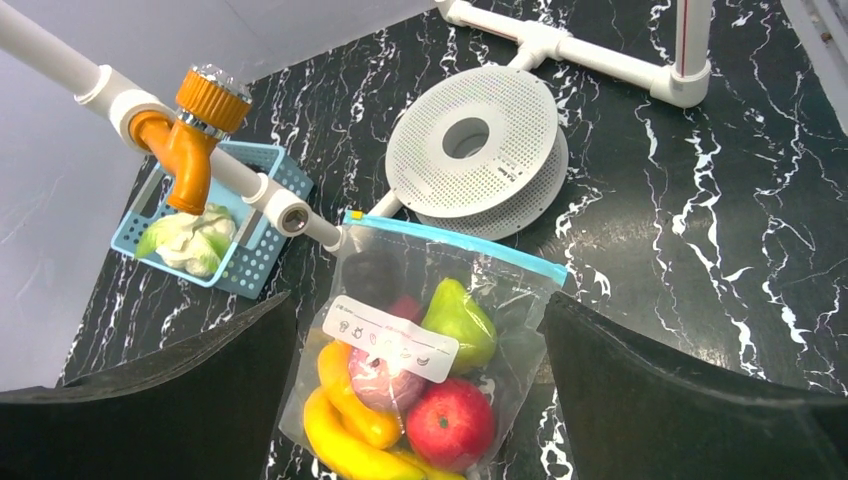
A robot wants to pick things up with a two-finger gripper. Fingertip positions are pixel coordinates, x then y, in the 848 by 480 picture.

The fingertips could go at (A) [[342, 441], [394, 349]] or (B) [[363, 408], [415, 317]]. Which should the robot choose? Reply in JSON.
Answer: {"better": "B", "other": "finger_hits_object"}

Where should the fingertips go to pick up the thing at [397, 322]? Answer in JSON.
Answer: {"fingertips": [[367, 413], [408, 316]]}

